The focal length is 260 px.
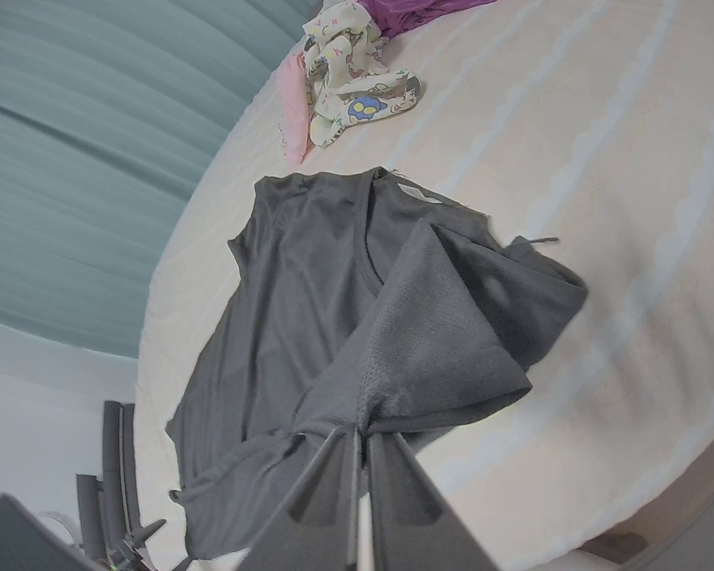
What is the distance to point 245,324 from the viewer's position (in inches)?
12.24

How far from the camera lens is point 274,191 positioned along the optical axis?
0.356m

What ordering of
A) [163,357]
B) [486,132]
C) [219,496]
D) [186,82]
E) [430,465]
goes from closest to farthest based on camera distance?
[430,465] → [486,132] → [219,496] → [163,357] → [186,82]

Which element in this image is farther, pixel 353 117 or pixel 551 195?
pixel 353 117

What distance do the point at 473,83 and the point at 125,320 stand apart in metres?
2.516

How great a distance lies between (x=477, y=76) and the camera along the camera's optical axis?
0.200 meters

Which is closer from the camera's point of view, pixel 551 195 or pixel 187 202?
pixel 551 195

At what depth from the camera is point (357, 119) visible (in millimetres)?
281

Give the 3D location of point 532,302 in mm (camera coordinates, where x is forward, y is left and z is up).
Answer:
(120, -92, -9)

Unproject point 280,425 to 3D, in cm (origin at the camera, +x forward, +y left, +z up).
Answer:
(22.2, 7.2, -13.2)

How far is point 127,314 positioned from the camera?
1.638m

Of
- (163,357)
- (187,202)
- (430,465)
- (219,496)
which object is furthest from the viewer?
(187,202)

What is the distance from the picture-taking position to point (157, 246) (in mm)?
1460

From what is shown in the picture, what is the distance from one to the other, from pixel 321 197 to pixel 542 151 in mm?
202

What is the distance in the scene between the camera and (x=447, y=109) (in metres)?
0.214

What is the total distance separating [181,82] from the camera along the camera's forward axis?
953mm

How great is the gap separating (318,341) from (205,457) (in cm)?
28.8

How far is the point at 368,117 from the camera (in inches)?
10.66

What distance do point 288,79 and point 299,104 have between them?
4.1 centimetres

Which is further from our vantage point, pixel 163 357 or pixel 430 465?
pixel 163 357

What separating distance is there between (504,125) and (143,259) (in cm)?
204.4

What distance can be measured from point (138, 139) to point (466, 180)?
1673 millimetres

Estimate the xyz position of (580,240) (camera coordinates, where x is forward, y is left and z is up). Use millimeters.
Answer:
(119, -127, 26)
